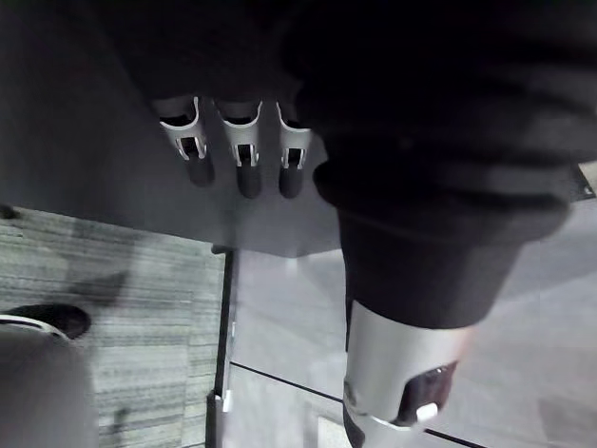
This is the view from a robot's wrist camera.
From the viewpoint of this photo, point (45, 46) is 0.11 m away.
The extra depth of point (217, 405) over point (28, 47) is 0.52 m.
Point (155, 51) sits 0.06 m from the camera.
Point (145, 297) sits 0.60 m from the camera.
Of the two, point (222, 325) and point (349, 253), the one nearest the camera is point (349, 253).
